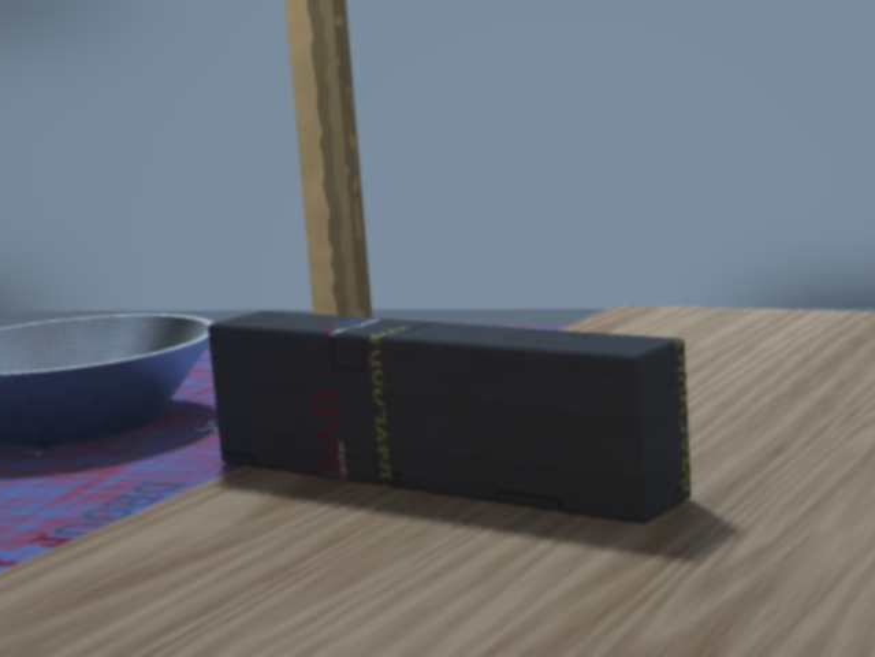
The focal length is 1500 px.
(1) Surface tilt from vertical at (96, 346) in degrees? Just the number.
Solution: 38
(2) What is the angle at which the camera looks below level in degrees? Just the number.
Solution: 10
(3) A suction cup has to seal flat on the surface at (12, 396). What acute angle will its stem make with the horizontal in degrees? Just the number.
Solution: 38
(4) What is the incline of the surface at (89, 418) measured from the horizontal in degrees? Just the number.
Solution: 50
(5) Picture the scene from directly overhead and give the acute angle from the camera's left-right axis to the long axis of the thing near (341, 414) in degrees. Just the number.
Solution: 38
